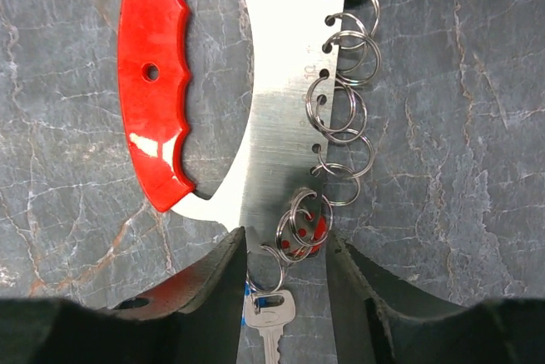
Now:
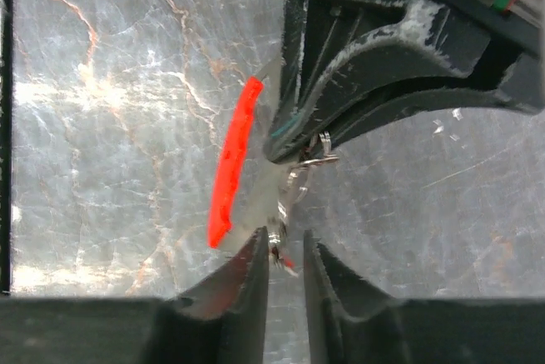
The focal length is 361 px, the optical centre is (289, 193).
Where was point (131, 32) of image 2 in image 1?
out of view
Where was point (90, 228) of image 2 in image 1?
[43, 162]
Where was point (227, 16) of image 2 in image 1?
out of view
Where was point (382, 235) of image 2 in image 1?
[521, 238]
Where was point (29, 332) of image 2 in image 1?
on the gripper
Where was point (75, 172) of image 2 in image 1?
[14, 68]
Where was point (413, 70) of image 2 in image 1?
moved
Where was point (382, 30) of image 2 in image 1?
moved
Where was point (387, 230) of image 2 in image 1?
[533, 231]
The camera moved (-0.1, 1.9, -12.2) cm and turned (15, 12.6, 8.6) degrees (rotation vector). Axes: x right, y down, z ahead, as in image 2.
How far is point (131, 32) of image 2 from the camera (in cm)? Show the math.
Same point in image 1: out of view, so can't triangulate
Depth by eye ~ 25.9 cm
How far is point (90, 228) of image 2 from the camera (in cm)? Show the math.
Same point in image 1: (43, 162)
Lens distortion: small
With the camera's turn undone = (43, 162) rotated by (-15, -12.6, -8.6) degrees = (-101, 315)
Disparity in x = -101 - 90 = -191 px
Pixels from centre = -101 - 289 = -390 px
Depth = (focal length * move right - pixels from centre * move ahead) / disparity = (361 * (-0.1) - (-390) * (-12.2)) / (-191) = (-36.1 - 4758) / (-191) = -4794.1 / (-191) = 25.1 cm
